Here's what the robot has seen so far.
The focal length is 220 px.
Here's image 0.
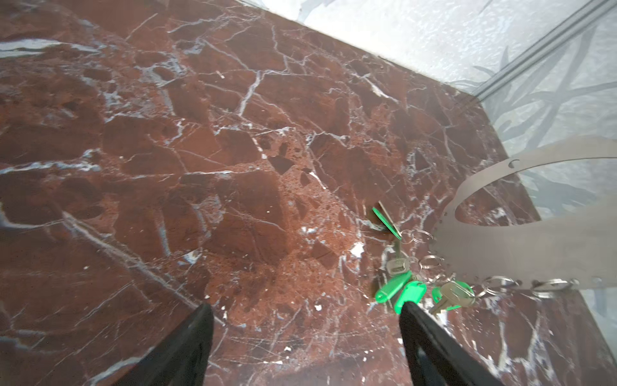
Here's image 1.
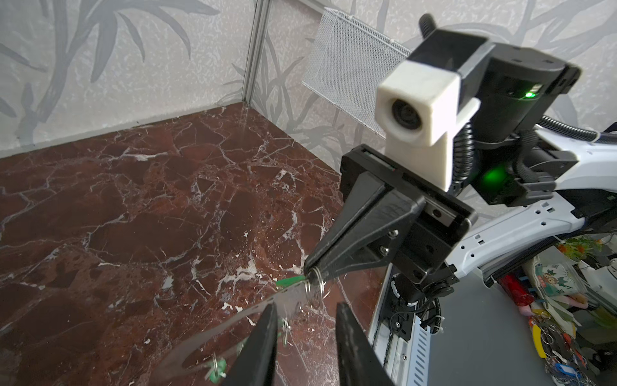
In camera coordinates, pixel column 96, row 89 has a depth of 479 mm.
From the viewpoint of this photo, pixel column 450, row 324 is 512 mm away.
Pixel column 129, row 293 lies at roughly 329 mm from the camera.
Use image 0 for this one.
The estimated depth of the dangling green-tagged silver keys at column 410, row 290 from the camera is 248 mm.
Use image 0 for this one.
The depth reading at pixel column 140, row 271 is 164 mm.
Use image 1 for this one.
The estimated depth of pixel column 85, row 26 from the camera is 414 mm.
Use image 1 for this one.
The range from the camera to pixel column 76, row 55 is 426 mm.
